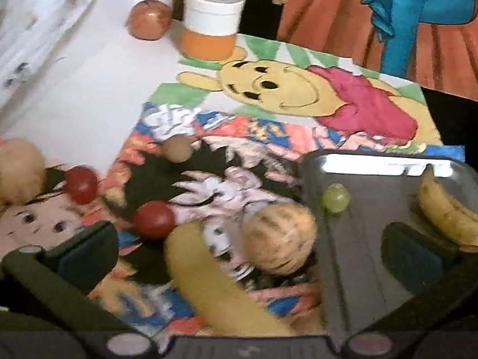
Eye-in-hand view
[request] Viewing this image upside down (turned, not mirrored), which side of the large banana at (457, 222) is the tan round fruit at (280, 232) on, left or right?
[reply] right
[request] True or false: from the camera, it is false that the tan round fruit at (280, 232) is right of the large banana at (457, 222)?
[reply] true
